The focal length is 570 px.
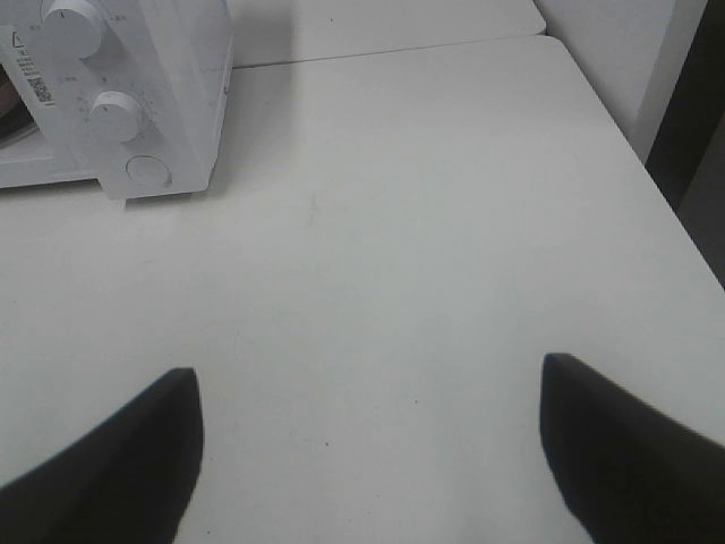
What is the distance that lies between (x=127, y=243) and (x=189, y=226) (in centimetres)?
5.6

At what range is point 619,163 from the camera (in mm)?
534

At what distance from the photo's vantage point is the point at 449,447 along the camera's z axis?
14.35 inches

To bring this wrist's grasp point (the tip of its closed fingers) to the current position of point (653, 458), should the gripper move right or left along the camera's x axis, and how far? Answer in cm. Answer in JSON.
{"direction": "right", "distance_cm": 4.1}

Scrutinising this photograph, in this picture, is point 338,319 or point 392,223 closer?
point 338,319

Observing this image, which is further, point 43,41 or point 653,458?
point 43,41

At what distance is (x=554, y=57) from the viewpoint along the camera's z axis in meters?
0.665

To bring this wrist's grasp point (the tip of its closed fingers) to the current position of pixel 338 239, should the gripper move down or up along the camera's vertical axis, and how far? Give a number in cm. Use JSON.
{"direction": "up", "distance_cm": 4.1}

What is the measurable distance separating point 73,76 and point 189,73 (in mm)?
97

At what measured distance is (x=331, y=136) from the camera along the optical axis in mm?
594

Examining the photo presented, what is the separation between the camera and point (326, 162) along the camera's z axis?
22.28 inches

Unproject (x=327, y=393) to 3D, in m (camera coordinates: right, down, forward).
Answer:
(-0.024, 0.100, 0.396)

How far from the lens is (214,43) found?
599mm

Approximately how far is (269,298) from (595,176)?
31.7 centimetres

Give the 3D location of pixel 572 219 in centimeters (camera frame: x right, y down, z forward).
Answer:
(18.1, -2.8, 49.0)

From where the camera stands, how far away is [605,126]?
0.572 m

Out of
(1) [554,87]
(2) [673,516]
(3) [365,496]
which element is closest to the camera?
(2) [673,516]

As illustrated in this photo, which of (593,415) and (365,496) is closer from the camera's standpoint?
(593,415)

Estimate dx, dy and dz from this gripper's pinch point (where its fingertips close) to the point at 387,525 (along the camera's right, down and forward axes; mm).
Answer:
(15, 130, 216)

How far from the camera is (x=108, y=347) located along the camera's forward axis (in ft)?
1.433

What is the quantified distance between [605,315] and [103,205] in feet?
1.493

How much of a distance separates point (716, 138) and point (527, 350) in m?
0.909

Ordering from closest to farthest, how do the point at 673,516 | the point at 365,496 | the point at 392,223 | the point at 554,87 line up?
the point at 673,516
the point at 365,496
the point at 392,223
the point at 554,87

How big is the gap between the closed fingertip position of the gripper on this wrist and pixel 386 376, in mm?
287

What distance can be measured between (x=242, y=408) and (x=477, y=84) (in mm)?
440

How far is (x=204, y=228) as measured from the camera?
51.6 cm

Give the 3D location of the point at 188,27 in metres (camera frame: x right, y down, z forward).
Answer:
(-0.155, -0.199, 0.508)
